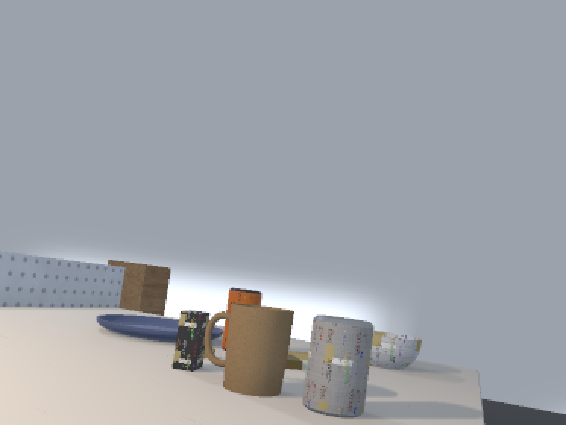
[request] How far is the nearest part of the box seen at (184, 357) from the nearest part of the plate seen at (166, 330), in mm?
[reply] 190
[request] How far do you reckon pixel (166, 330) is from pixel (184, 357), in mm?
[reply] 425
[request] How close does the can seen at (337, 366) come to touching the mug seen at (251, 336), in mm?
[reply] 36
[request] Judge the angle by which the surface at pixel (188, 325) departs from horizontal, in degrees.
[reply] 90
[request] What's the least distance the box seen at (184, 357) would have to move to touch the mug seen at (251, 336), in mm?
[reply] 37
